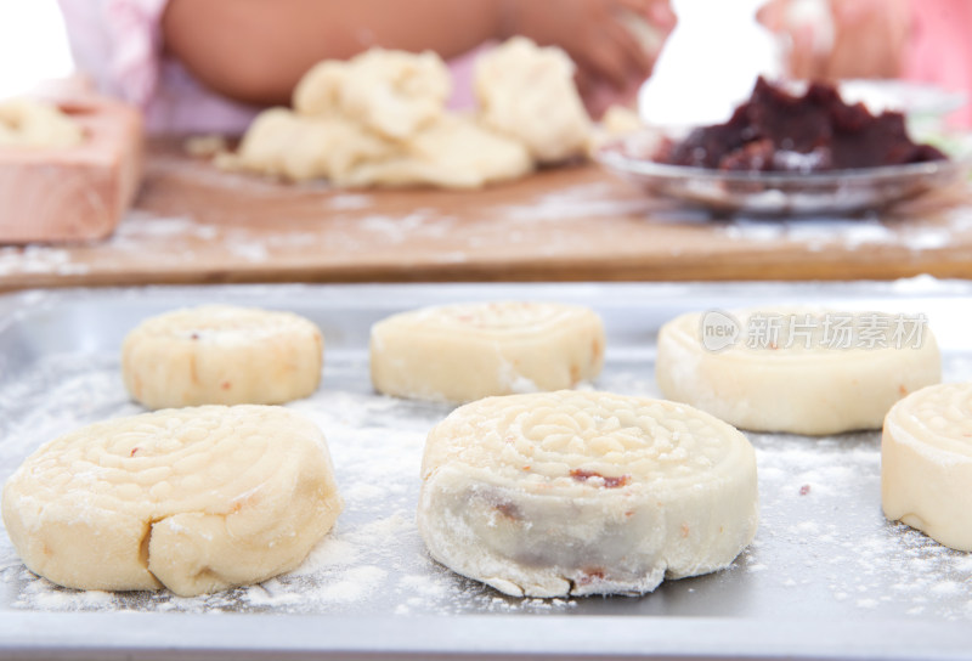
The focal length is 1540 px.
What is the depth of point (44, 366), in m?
0.524
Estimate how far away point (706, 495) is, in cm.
38.1
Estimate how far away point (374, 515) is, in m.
0.419
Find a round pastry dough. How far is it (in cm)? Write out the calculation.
Pixel: (586, 492)
Endpoints: (420, 492), (756, 492)
Size in pixels = 756 - 420 = 336 px
True size ~ 8.3 cm
Distance from the camera = focal length * true size / size in pixels = 1540 * 8.3 / 336 = 38.0 cm
